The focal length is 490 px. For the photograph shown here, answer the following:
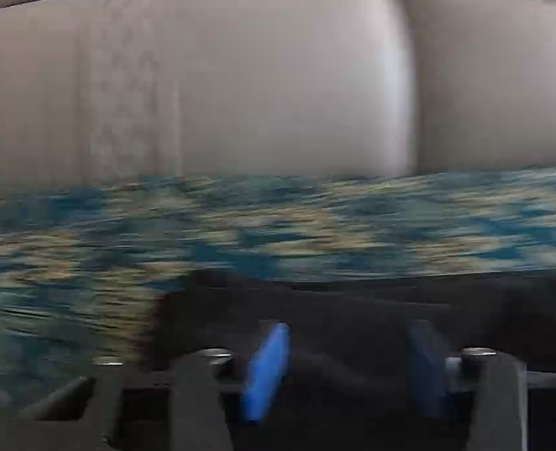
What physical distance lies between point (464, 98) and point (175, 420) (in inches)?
22.92

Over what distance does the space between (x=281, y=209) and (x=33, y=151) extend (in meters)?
0.279

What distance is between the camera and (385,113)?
0.552m

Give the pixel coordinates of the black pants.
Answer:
(486, 317)

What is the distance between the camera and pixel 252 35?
1.656ft

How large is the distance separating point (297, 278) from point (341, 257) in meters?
0.042

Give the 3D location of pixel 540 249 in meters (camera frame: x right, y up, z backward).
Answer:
(0.204, -0.020, -0.344)

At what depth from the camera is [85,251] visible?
38.1 cm

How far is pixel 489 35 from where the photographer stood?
0.562 m

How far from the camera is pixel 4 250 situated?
1.280ft

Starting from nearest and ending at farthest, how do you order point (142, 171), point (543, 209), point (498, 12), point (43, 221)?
point (543, 209), point (43, 221), point (142, 171), point (498, 12)

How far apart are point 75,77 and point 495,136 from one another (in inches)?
19.98

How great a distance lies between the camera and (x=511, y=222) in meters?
0.386

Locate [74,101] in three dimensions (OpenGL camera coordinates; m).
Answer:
(-0.217, 0.127, -0.473)

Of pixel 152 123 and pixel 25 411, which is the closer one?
pixel 25 411

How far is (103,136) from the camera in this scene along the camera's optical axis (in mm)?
484

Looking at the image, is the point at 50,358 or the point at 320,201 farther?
the point at 320,201

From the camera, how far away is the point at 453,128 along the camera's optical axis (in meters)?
0.573
